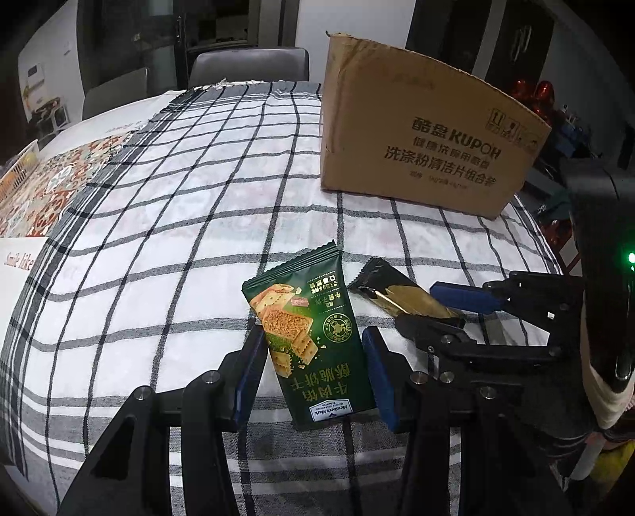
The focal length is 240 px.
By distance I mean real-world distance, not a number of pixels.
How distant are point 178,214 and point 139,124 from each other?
0.38 m

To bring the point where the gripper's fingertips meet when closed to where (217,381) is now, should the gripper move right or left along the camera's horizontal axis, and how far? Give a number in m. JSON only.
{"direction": "left", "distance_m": 0.034}

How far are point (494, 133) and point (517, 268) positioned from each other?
0.504 feet

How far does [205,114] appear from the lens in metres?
0.35

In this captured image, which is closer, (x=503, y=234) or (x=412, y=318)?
(x=412, y=318)

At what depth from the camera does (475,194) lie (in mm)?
219

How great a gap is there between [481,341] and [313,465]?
0.15 metres

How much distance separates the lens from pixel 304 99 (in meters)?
0.42

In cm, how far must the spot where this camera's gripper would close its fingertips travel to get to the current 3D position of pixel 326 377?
2.8

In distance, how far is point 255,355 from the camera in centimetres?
9.5

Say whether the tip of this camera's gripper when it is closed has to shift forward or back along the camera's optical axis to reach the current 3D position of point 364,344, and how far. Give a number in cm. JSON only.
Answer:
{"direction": "back", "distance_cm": 1.9}

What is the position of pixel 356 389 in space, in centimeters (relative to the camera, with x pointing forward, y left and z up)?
(10.7, -2.1, -5.8)

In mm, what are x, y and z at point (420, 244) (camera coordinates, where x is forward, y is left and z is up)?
(209, -98, 24)

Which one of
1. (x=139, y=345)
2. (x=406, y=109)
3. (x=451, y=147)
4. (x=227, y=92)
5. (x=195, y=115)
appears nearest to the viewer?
(x=139, y=345)

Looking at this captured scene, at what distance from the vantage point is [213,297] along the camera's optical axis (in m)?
0.16

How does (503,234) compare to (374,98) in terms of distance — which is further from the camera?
(503,234)

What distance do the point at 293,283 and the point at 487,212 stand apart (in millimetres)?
267

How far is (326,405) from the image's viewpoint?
0.11 m

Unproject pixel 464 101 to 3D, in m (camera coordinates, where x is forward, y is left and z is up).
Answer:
(0.135, -0.123, 0.139)

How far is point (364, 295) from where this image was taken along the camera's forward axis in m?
0.17

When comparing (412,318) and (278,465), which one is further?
(412,318)

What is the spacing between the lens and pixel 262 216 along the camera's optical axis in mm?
208

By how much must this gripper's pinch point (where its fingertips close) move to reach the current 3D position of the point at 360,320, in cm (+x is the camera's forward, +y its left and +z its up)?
(3.2, -3.1, 0.1)

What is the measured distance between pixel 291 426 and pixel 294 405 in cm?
2.4

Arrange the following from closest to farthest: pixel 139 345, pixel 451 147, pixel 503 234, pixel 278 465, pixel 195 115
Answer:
1. pixel 278 465
2. pixel 139 345
3. pixel 451 147
4. pixel 503 234
5. pixel 195 115

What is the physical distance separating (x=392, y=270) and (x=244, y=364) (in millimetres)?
130

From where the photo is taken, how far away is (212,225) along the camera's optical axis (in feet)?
0.65
